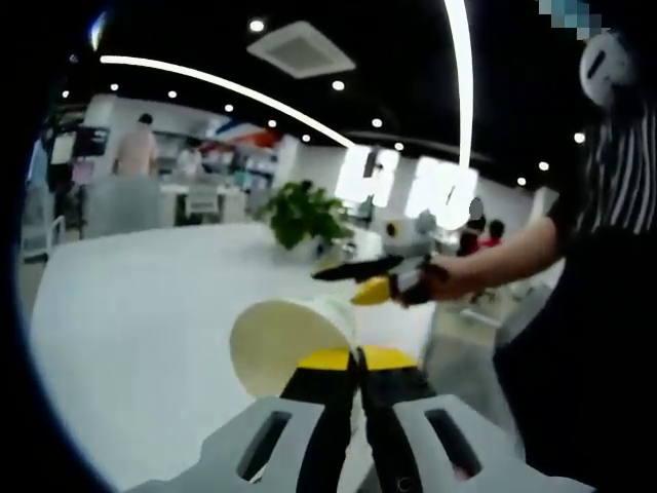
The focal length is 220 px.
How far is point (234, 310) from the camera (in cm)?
46.1
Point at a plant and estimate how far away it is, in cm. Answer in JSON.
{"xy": [302, 213], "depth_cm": 75.7}
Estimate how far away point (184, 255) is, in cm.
62.8
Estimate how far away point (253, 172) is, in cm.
495.2
